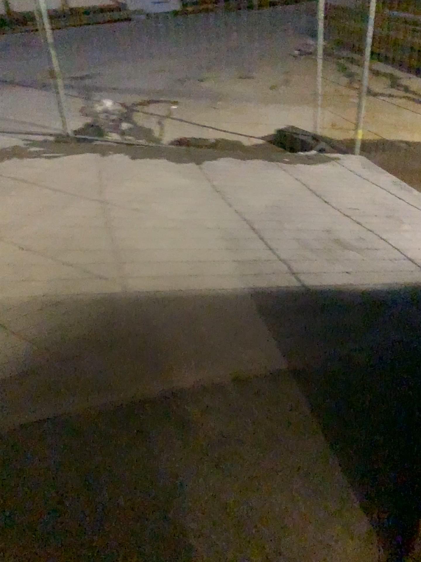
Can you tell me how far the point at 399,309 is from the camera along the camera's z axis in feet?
7.13

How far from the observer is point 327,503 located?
140 centimetres

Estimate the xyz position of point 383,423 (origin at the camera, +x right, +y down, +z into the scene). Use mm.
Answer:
(613, 523, 1637)

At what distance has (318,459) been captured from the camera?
1.54 m

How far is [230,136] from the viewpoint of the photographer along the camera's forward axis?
471cm

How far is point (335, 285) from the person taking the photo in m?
2.41

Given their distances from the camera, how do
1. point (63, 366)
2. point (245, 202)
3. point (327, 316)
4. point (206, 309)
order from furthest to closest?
point (245, 202)
point (206, 309)
point (327, 316)
point (63, 366)

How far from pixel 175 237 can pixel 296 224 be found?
816 millimetres

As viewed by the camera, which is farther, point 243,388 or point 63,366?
point 63,366

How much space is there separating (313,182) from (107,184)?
185cm

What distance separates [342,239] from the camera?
9.39 ft

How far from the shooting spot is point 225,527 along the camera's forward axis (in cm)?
137

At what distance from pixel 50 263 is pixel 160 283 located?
33.2 inches

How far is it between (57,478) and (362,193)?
283cm

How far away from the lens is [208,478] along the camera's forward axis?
1510 millimetres

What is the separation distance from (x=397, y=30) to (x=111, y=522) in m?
3.62

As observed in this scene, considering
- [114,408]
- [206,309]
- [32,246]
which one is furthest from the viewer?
[32,246]

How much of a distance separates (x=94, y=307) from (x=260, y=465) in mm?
1306

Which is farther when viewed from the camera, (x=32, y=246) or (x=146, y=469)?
(x=32, y=246)

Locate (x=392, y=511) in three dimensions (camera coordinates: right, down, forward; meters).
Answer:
(0.54, 0.69, 1.36)

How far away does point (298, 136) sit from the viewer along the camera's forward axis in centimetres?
435

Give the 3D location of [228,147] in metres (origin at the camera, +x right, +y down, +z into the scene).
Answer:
(0.19, -1.30, 4.72)

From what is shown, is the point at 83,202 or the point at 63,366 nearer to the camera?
the point at 63,366
